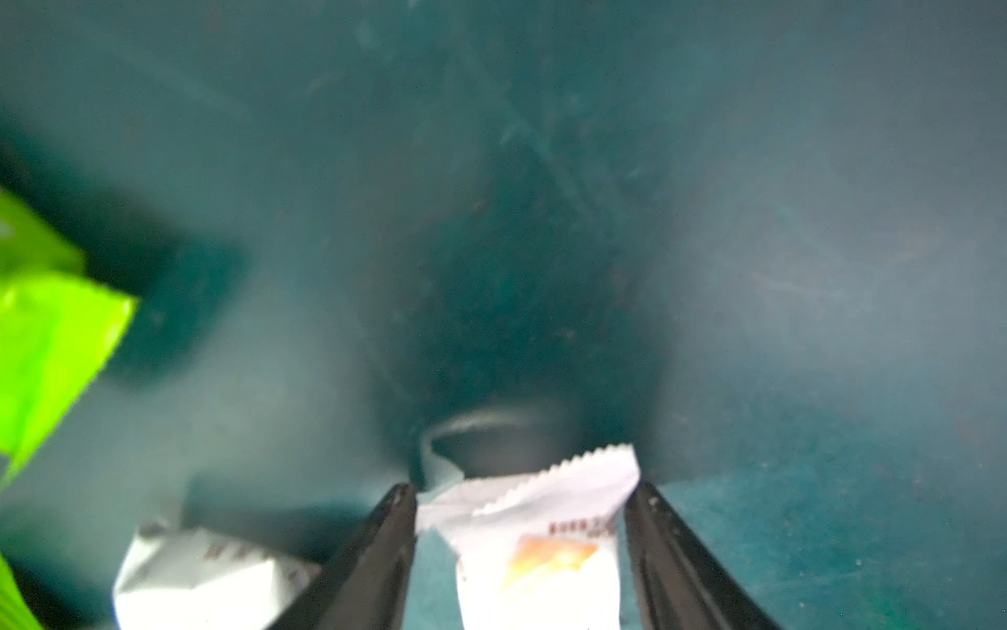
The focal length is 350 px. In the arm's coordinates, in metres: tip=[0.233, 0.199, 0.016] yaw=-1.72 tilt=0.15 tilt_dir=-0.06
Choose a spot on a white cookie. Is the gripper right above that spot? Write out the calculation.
White cookie: pixel (545, 545)
Going straight down, the gripper lands at: (514, 508)
Gap right in the picture ≈ 0.008 m
Gap up in the picture ≈ 0.000 m
Picture right, in the arm's axes = (cos(yaw), sin(yaw)) = (cos(-1.72), sin(-1.72)) = (-0.149, -0.989)
Picture up, in the arm's axes = (-sin(yaw), cos(yaw)) = (0.989, -0.149)
Move = gap right * picture right + gap up * picture up = 0.008 * (-0.149, -0.989) + 0.000 * (0.989, -0.149) = (-0.001, -0.008) m
Goal = tip + move = (0.233, 0.199) + (-0.001, -0.008) = (0.232, 0.191) m
Length of the move = sqrt((-0.001)^2 + (-0.008)^2) = 0.008 m
Lined up (within 0.02 m)? 0.008 < 0.02, so yes
